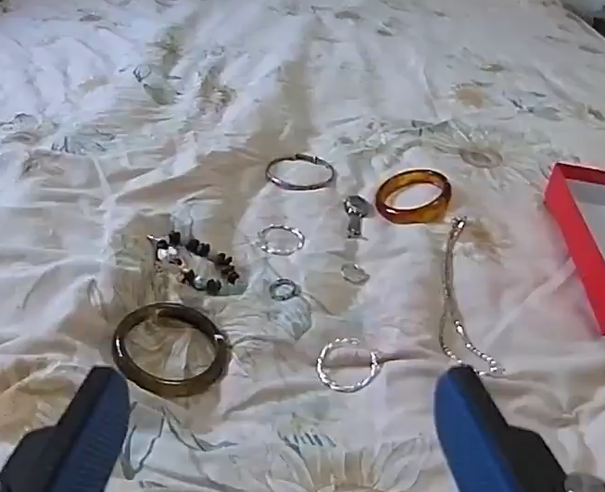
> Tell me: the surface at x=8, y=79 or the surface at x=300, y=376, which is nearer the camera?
surface at x=300, y=376
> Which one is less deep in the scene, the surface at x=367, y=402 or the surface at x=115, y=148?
surface at x=367, y=402
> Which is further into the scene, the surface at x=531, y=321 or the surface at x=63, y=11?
surface at x=63, y=11
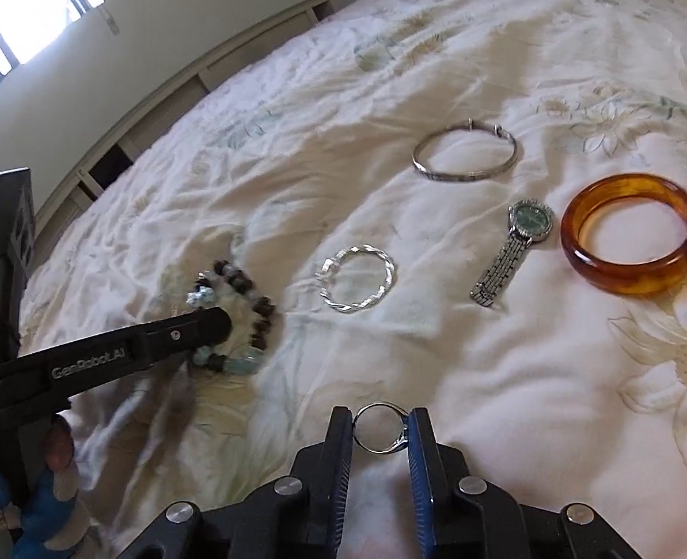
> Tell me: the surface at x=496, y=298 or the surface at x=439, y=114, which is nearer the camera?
surface at x=496, y=298
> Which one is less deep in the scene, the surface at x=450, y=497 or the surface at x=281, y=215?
surface at x=450, y=497
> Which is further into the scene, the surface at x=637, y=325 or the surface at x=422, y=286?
surface at x=422, y=286
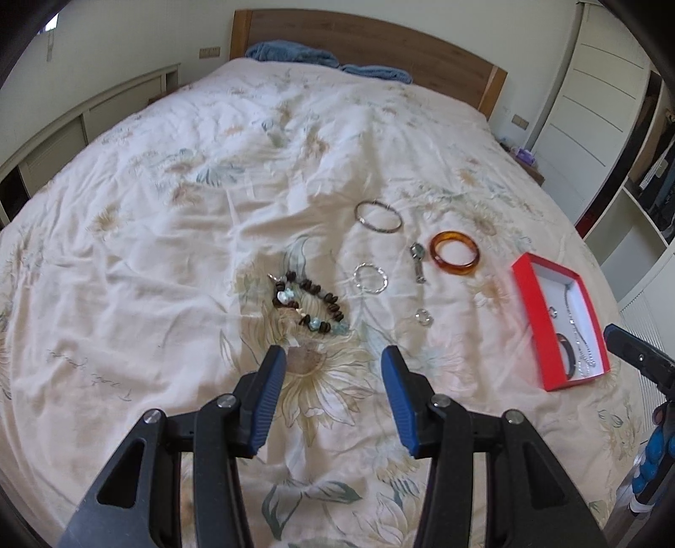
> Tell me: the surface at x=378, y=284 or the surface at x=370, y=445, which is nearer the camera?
surface at x=370, y=445
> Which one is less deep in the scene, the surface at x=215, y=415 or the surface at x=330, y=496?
surface at x=215, y=415
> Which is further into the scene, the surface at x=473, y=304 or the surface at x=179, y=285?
surface at x=473, y=304
